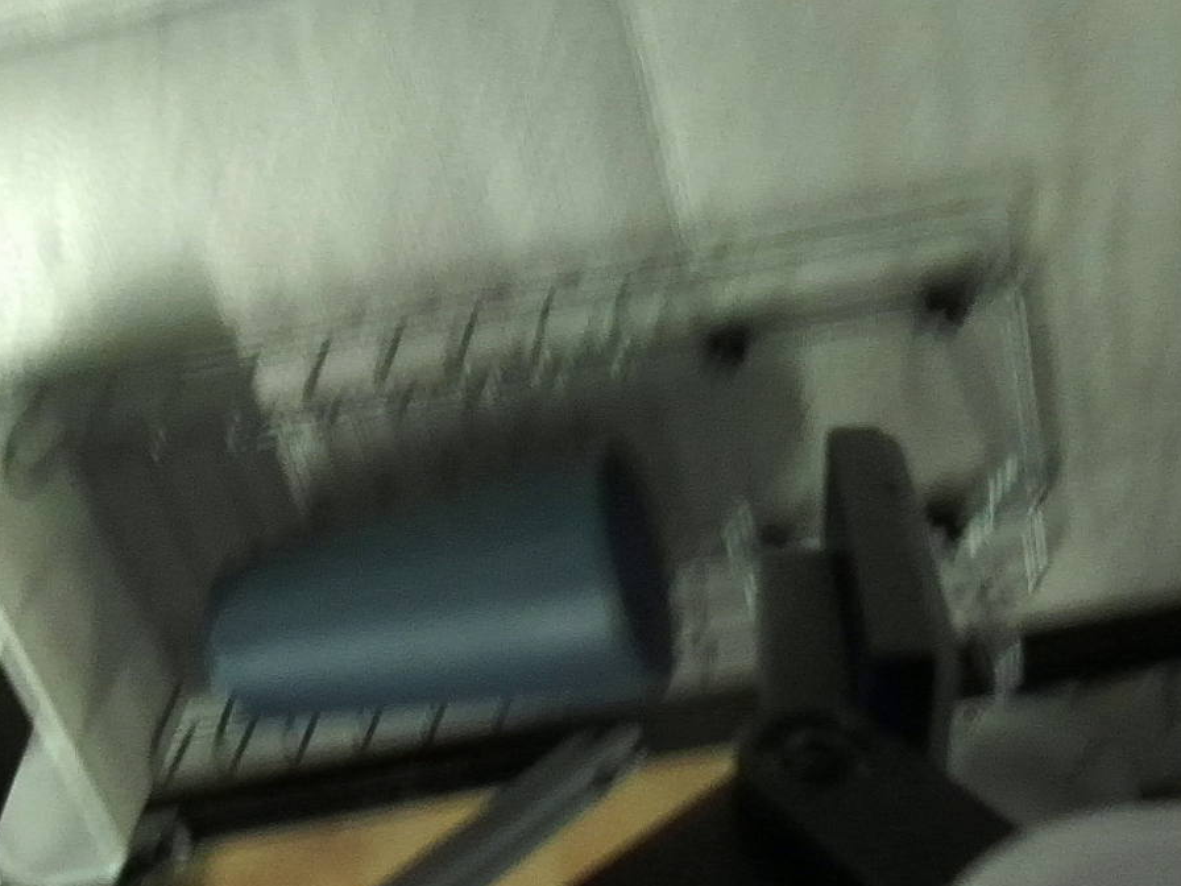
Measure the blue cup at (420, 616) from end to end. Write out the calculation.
True span ~ 17.1 cm
Edges: (207, 659), (666, 567)
Apparent span = sqrt((666 - 207)**2 + (659 - 567)**2) = 468 px
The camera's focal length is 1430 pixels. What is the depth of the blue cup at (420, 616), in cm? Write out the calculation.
Distance = focal length * true span / apparent span = 1430 * 17.1 / 468 = 52.3 cm
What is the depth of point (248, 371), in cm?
52.3
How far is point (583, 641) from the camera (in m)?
0.49
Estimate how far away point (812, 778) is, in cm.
10.6
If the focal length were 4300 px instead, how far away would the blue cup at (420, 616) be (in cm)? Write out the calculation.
Distance = focal length * true span / apparent span = 4300 * 17.1 / 468 = 157.1 cm
